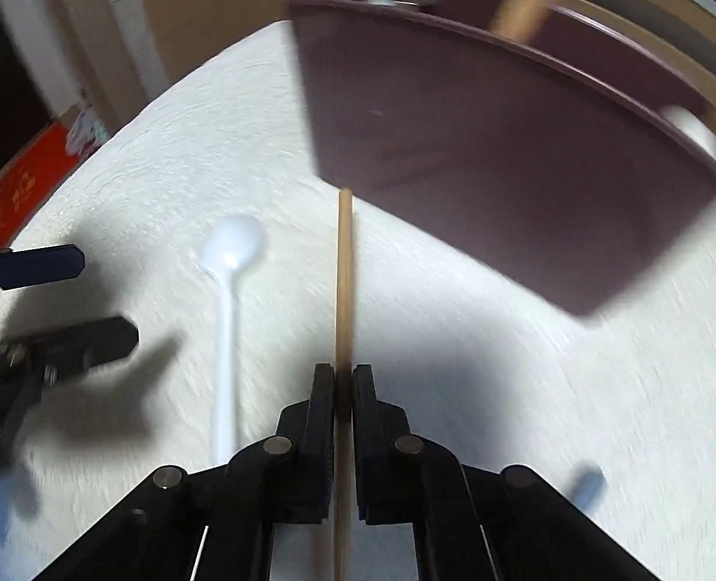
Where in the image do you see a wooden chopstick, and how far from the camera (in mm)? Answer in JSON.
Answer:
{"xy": [345, 283], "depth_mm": 156}

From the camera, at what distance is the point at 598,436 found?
121 mm

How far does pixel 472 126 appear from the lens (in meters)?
0.106

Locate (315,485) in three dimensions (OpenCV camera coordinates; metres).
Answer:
(-0.009, 0.042, 0.069)

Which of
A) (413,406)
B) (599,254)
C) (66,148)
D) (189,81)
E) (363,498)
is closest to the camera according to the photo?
(363,498)

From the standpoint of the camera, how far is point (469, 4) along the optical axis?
12.3 cm

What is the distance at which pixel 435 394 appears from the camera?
0.136m

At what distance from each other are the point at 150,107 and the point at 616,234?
1.117ft

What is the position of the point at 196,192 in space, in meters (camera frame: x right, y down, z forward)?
(-0.095, -0.057, 0.191)

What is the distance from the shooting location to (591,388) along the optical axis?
13.2 cm

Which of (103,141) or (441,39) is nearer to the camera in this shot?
(441,39)

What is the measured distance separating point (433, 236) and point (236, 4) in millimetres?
444

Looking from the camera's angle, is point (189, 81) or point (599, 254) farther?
point (189, 81)

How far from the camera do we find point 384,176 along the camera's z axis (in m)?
0.155

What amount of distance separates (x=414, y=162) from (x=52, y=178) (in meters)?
1.565

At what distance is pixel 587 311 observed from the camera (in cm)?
13.6

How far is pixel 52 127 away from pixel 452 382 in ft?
6.968

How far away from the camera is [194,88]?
0.837ft
